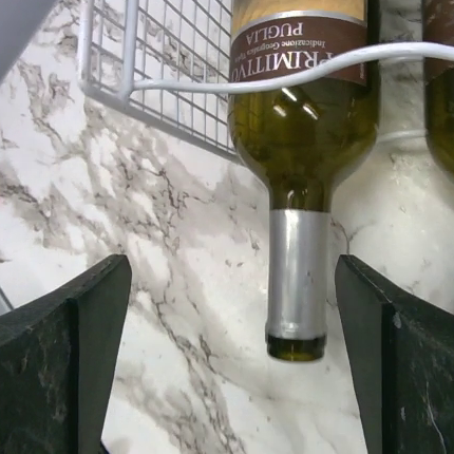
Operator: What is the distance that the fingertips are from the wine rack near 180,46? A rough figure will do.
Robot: 189 mm.
